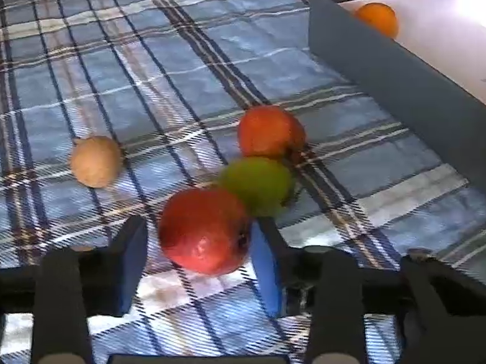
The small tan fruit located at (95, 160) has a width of 1 inch.
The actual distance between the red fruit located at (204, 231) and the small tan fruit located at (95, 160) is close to 3 inches.
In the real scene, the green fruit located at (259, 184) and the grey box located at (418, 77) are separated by 4 inches, point to point.
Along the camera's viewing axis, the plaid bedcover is 13 inches out.
